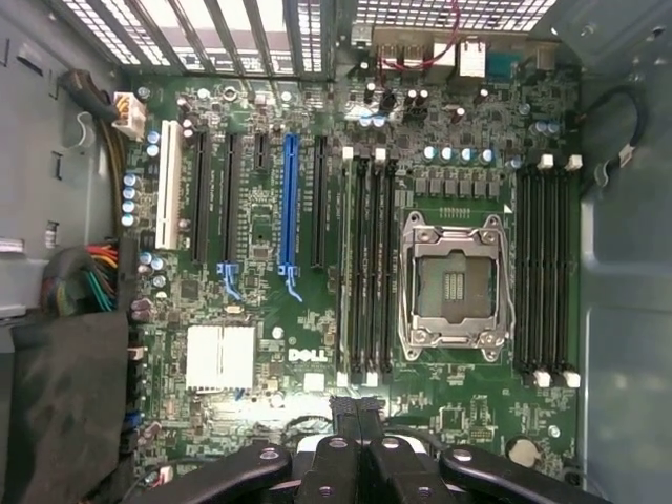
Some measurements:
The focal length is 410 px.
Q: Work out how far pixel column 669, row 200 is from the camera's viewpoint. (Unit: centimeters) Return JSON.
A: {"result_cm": 22.3}
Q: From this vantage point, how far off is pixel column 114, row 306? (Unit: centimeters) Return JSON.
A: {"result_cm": 26.2}
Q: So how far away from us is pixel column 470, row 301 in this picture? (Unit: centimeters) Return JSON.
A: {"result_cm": 28.9}
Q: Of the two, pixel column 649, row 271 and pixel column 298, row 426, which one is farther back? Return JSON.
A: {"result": "pixel column 298, row 426"}
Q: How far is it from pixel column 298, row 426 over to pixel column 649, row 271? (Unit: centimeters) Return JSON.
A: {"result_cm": 23.8}
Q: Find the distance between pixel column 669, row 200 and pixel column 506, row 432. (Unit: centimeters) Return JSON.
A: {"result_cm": 17.9}
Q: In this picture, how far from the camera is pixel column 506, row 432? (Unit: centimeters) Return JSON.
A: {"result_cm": 28.9}
